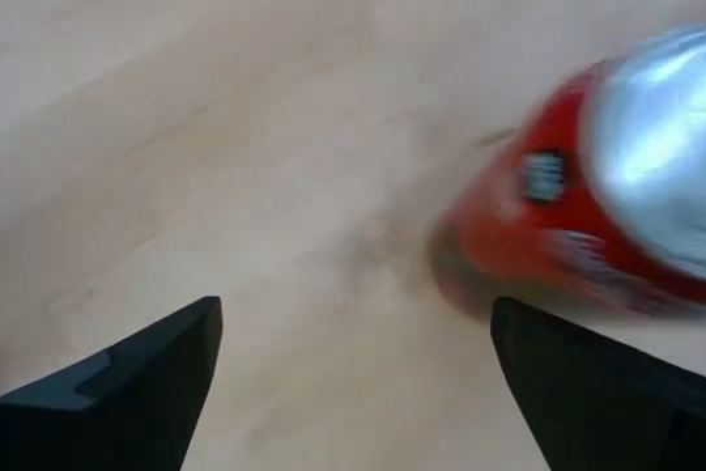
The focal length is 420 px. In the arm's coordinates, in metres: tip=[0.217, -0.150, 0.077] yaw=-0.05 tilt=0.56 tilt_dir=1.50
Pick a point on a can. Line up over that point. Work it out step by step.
Can: at (626, 196)
Going straight down, the gripper lands at: (336, 322)
Offset right in the image ≈ 0.053 m
Offset up in the image ≈ 0.022 m
Image right, in the arm's axes = (cos(yaw), sin(yaw)) = (cos(-0.05), sin(-0.05)) = (0.999, -0.050)
Image up, in the arm's axes = (-sin(yaw), cos(yaw)) = (0.050, 0.999)
Move = offset right × image right + offset up × image up = 0.053 × (0.999, -0.050) + 0.022 × (0.050, 0.999) = (0.054, 0.019) m
New position = tip + move = (0.217, -0.150) + (0.054, 0.019) = (0.271, -0.131) m
Distance to move = √(0.054² + 0.019²) = 0.057 m
Already lined up (within 0.02 m)? 0.057 ≥ 0.02, so no
